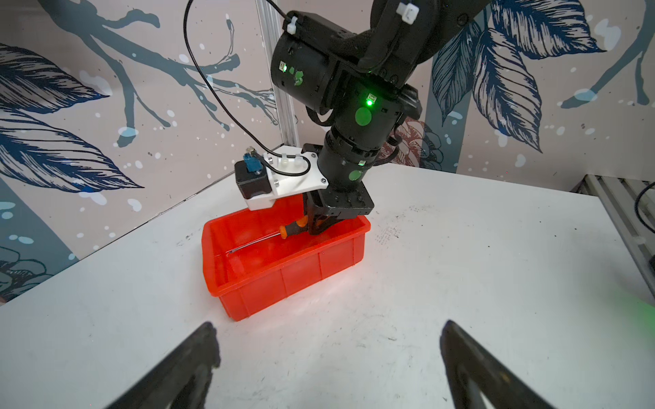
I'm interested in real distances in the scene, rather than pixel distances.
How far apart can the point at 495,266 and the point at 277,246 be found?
0.973ft

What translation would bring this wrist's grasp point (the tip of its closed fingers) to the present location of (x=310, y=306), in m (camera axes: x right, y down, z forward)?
(-0.018, 0.067, 0.178)

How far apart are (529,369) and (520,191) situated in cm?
31.4

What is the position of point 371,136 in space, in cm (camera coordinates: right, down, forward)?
(4.2, -5.6, 21.3)

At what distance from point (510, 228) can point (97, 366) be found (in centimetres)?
54.1

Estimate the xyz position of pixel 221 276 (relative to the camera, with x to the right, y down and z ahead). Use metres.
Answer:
(-0.124, 0.085, 0.272)

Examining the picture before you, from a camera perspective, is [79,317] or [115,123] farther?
[115,123]

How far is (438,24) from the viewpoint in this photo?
0.502 ft

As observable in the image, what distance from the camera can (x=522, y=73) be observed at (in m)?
0.41

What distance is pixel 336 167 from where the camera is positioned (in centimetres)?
24.3

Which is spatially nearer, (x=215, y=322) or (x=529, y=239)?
(x=215, y=322)

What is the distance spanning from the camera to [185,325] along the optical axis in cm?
26.7

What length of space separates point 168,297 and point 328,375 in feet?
0.76

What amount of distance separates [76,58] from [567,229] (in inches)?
31.18

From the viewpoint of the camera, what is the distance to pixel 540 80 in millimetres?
404

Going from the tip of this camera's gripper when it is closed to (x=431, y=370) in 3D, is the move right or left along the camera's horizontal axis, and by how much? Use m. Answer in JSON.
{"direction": "right", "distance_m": 0.097}

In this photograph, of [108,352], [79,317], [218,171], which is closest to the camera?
[108,352]

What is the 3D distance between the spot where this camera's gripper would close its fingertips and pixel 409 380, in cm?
16.8

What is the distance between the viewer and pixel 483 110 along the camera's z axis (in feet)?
1.53

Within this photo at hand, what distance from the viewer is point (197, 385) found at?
0.08 m

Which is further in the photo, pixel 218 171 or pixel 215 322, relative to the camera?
pixel 218 171

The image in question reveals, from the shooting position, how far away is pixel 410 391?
0.651 feet

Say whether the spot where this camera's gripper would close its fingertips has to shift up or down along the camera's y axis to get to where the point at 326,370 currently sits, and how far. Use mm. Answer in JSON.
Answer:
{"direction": "down", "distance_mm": 100}

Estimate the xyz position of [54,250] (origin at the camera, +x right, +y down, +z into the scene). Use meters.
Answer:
(-0.452, 0.079, 0.380)

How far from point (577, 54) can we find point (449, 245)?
365mm

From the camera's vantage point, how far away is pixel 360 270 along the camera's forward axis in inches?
12.12

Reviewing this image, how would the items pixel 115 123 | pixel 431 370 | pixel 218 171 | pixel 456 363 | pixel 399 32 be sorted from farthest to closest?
pixel 218 171 > pixel 115 123 > pixel 431 370 > pixel 399 32 > pixel 456 363
